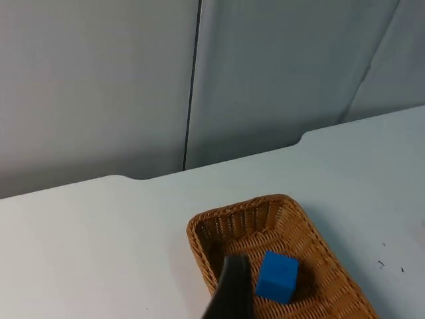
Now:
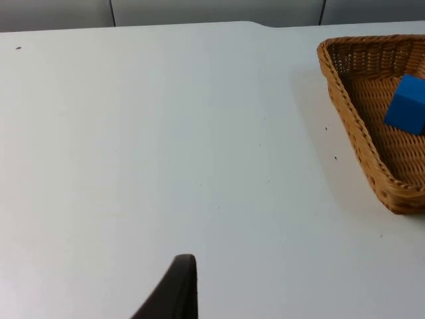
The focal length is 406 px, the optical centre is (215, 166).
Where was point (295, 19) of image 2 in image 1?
[162, 159]
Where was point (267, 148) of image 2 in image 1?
out of view
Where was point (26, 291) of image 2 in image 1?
out of view
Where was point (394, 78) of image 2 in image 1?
[257, 234]
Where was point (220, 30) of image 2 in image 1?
[88, 192]
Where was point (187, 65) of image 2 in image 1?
[57, 250]
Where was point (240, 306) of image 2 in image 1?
out of view
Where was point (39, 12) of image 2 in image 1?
out of view
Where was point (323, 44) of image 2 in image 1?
[192, 224]
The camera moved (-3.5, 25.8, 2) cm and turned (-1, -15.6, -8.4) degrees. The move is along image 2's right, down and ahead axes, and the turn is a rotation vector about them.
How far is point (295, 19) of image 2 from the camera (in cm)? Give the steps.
Match in image 1: (162, 159)
Lens distortion: small
Without the rotation = (162, 159) rotated by (1, 15.6, 8.4) degrees = (275, 152)
Parallax in y = 152 - 19 = 133 px
Pixels from centre = 152 - 166 = -14 px
Depth = (focal length * move down - pixels from centre * move ahead) / parallax = (406 * 25.8 - (-14) * 2) / 133 = (10474.8 - (-28)) / 133 = 10502.8 / 133 = 79.0 cm
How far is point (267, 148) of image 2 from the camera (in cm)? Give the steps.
Match in image 1: out of view, so can't triangulate
Depth ≈ 54.0 cm
